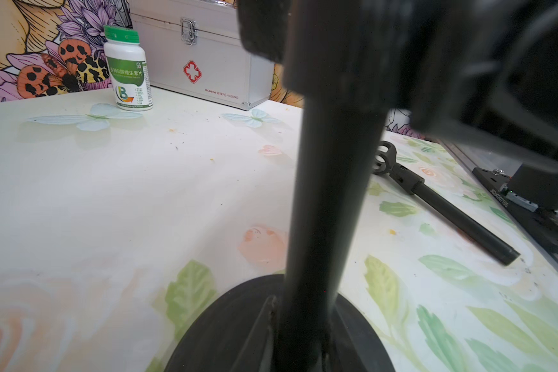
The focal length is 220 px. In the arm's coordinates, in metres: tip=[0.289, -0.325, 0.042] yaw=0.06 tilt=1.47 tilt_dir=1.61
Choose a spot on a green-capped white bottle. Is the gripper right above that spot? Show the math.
Green-capped white bottle: pixel (127, 70)
Going straight down, the gripper lands at: (284, 357)
Gap right in the image ≈ -0.268 m
Gap up in the image ≈ 0.310 m
Image right, in the arm's axes = (cos(yaw), sin(yaw)) = (cos(0.06), sin(0.06)) = (0.998, 0.060)
Image up, in the arm's axes = (-sin(yaw), cos(yaw)) = (-0.060, 0.998)
Move = gap right × image right + gap up × image up = -0.268 × (0.998, 0.060) + 0.310 × (-0.060, 0.998) = (-0.286, 0.293) m
New position = tip + move = (0.289, -0.325) + (-0.286, 0.293) = (0.003, -0.032) m
Distance to move = √((-0.286)² + 0.293²) = 0.409 m
Lined up (within 0.02 m)? 0.409 ≥ 0.02, so no
